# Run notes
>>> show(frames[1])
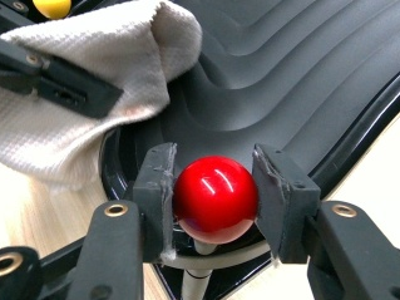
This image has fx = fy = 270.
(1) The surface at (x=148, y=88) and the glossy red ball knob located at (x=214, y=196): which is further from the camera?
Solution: the surface at (x=148, y=88)
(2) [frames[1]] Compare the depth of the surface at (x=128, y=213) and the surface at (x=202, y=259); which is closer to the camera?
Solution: the surface at (x=128, y=213)
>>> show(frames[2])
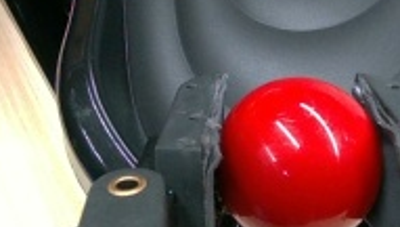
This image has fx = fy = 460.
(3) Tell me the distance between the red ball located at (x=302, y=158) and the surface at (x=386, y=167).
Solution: 0.6 inches
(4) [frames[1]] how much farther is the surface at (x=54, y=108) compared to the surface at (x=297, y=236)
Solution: 2.9 inches
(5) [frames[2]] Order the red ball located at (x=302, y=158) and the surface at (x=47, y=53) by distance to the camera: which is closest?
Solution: the red ball located at (x=302, y=158)
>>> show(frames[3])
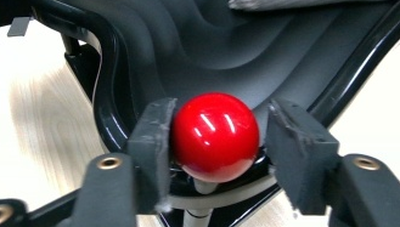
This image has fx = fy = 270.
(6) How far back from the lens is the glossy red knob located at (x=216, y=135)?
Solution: 3.2 inches
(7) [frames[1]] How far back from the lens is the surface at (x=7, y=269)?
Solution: 2.0 inches
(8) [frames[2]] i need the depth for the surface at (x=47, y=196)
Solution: 9.1 inches
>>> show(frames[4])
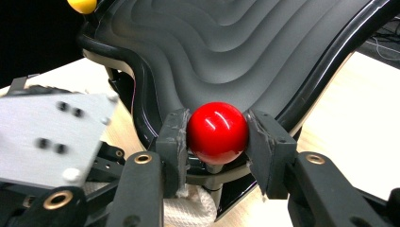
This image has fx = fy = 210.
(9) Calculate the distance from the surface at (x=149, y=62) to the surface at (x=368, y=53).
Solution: 70.7 inches
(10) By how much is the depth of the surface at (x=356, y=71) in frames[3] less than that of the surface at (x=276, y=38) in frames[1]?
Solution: 2.2 inches
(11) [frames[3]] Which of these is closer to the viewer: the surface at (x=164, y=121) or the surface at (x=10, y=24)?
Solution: the surface at (x=164, y=121)
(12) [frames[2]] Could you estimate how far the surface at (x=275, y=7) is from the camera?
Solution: 6.6 inches
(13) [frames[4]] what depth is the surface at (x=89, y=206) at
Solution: 2.4 inches
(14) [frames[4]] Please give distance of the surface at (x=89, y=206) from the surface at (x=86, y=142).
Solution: 1.6 inches
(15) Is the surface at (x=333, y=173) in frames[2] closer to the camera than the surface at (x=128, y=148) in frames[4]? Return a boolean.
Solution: true
